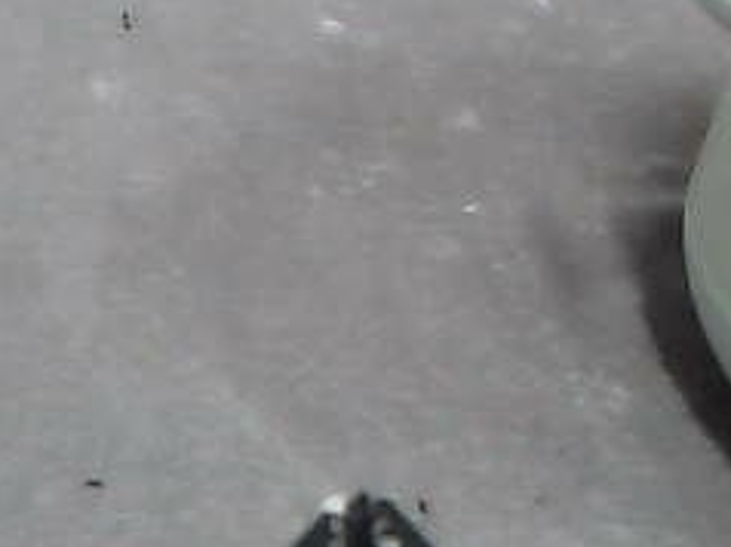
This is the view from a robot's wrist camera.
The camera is 8.4 inches above the tabletop.
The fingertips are 4.7 inches off the tabletop.
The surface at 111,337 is 0.0 inches above the tabletop.
